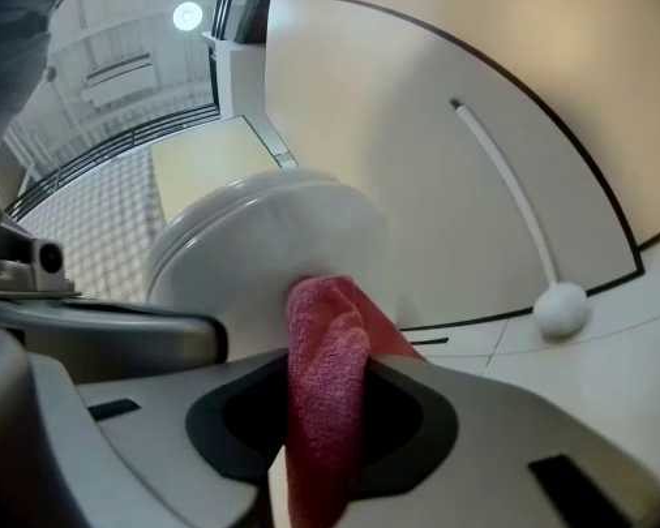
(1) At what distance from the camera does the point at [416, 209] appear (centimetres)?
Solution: The point at [416, 209] sits about 50.9 cm away.
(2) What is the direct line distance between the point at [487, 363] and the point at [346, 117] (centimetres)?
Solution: Best guess: 82.6 cm.
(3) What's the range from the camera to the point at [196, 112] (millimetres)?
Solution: The depth is 2152 mm.
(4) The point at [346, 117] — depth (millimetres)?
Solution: I'd say 571 mm.
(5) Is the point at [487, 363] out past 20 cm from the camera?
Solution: Yes.
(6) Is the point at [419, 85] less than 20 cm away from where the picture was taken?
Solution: No.
